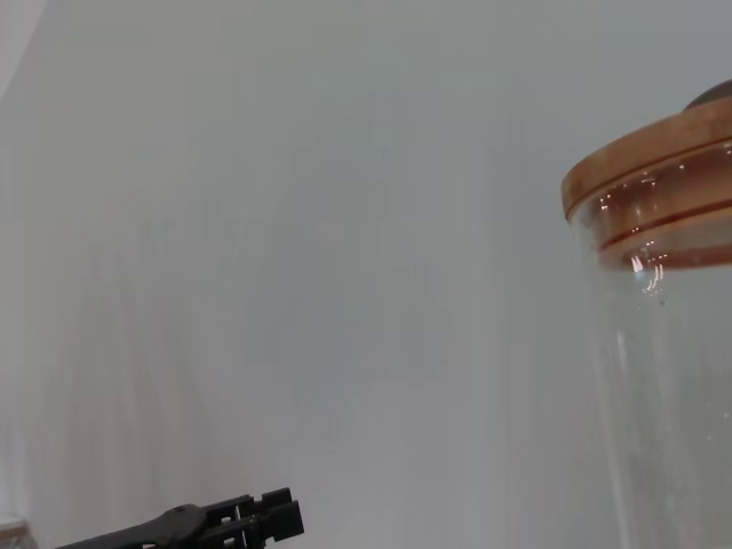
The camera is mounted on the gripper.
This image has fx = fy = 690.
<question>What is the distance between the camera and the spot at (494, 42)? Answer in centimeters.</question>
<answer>37.3 centimeters</answer>
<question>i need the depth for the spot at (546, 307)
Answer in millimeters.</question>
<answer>353 millimeters</answer>
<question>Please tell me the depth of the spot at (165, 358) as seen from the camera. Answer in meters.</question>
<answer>0.636 meters</answer>
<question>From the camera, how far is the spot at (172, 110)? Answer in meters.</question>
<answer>0.629 meters</answer>
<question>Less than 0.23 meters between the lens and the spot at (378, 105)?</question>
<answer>nope</answer>
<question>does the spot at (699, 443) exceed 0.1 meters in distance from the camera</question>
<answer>yep</answer>
